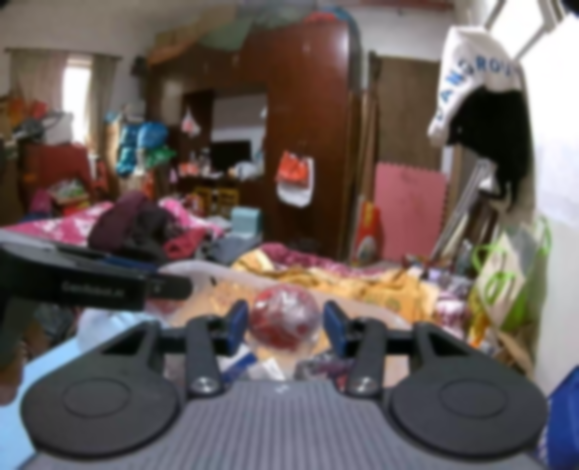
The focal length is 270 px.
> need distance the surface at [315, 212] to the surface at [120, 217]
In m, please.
It's about 1.67 metres.
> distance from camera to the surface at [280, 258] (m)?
The surface at [280, 258] sits about 1.24 metres away.
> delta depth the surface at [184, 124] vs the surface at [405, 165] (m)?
Roughly 0.39 metres farther from the camera.
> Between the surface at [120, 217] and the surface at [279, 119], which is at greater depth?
The surface at [279, 119] is further.
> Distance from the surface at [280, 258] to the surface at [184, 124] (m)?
The distance is about 2.41 metres.
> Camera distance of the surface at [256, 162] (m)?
2.74 metres, roughly.
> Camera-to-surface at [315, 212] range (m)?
Estimated at 2.39 metres.
